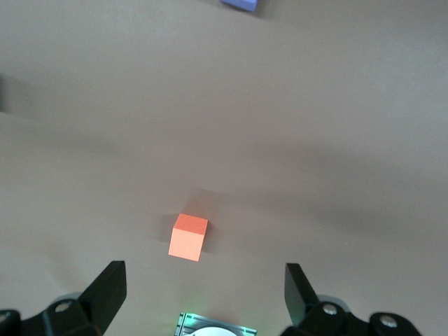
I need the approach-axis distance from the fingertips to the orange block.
34.0cm.
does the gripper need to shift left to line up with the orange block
Yes.
